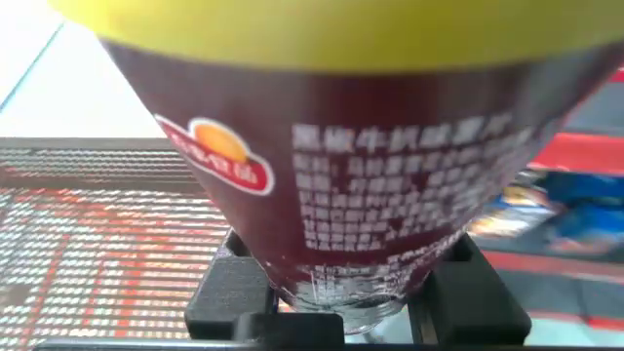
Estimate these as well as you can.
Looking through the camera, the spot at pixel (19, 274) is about 391 mm away.
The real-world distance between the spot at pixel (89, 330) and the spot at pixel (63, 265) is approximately 87 mm.
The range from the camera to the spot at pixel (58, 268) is 394 mm.
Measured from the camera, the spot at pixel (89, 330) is 372 mm away.
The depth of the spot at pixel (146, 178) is 409 mm.
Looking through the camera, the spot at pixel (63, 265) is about 395 mm away.
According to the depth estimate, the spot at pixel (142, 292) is 387 mm from the camera.
